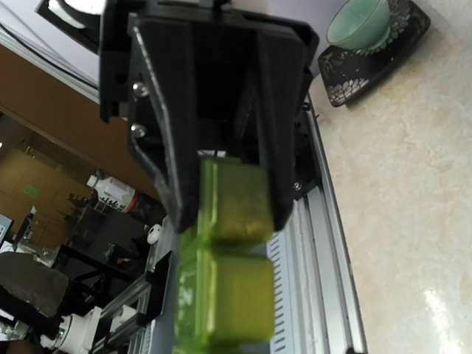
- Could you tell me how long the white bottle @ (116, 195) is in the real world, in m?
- around 0.138m
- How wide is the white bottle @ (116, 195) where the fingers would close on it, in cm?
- That'd be about 7.1cm.
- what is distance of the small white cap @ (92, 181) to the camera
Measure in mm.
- 961mm from the camera.
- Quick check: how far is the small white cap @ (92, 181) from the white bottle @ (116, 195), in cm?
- They're about 7.5cm apart.
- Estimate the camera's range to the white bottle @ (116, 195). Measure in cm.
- Roughly 97.0cm from the viewpoint.
